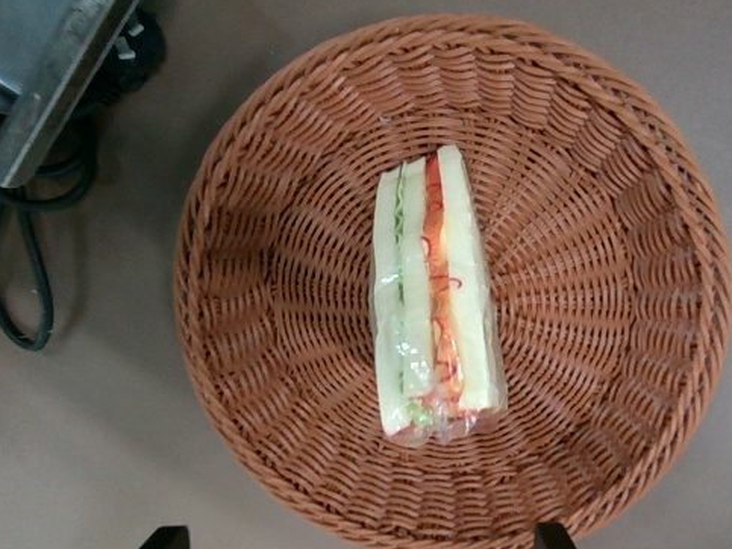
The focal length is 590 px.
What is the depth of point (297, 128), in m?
0.306
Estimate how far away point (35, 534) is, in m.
0.448
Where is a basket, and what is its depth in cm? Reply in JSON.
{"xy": [619, 228], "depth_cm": 32.3}
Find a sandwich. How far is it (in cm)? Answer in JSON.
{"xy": [435, 304], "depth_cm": 25.9}
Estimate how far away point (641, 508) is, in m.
0.383
